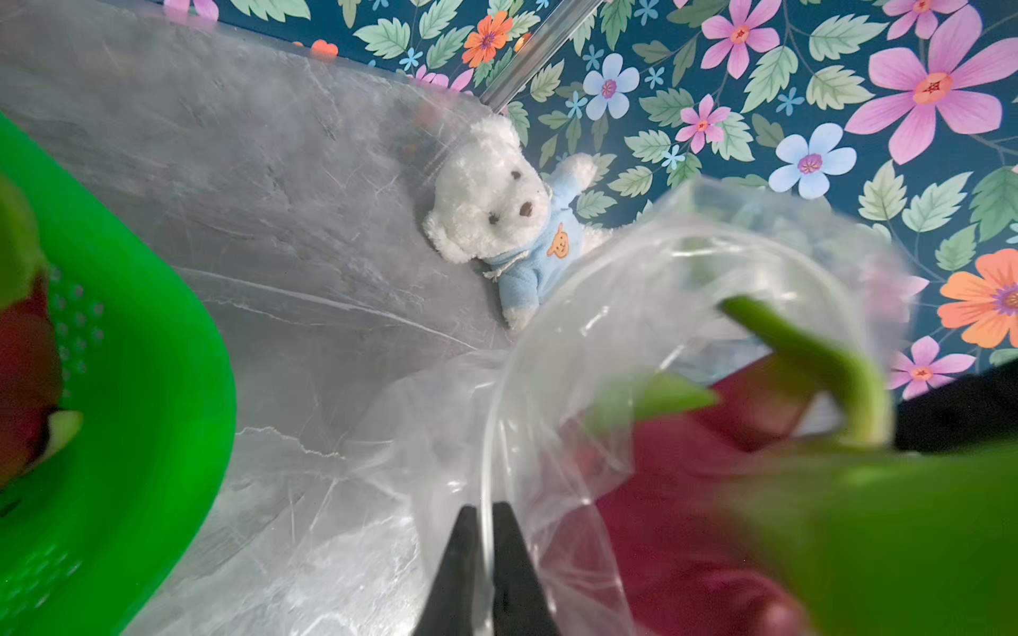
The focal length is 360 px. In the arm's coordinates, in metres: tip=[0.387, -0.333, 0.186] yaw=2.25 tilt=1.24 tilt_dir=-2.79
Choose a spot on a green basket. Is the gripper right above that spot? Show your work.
Green basket: pixel (139, 321)
Where the gripper would land: (279, 564)
Gap right in the image ~ -0.094 m
Gap up in the image ~ 0.055 m
Image right, in the arm's axes = (cos(yaw), sin(yaw)) = (cos(2.25), sin(2.25)) = (-0.628, 0.778)
Image up, in the arm's axes = (-sin(yaw), cos(yaw)) = (-0.778, -0.628)
Move = gap right * image right + gap up * image up = -0.094 * (-0.628, 0.778) + 0.055 * (-0.778, -0.628) = (0.016, -0.108) m
New position = tip + move = (0.387, -0.333) + (0.016, -0.108) = (0.403, -0.441) m
Length of the move = sqrt(0.016**2 + (-0.108)**2) = 0.109 m
Lined up (within 0.02 m)? 0.109 >= 0.02, so no
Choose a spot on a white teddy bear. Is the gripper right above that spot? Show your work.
White teddy bear: pixel (503, 219)
Where the gripper would land: (279, 564)
Gap right in the image ~ 0.094 m
Gap up in the image ~ 0.274 m
Image right, in the arm's axes = (cos(yaw), sin(yaw)) = (cos(2.25), sin(2.25)) = (-0.628, 0.778)
Image up, in the arm's axes = (-sin(yaw), cos(yaw)) = (-0.778, -0.628)
Move = gap right * image right + gap up * image up = 0.094 * (-0.628, 0.778) + 0.274 * (-0.778, -0.628) = (-0.272, -0.099) m
New position = tip + move = (0.387, -0.333) + (-0.272, -0.099) = (0.115, -0.432) m
Length of the move = sqrt((-0.272)**2 + (-0.099)**2) = 0.289 m
Lined up (within 0.02 m)? 0.289 >= 0.02, so no
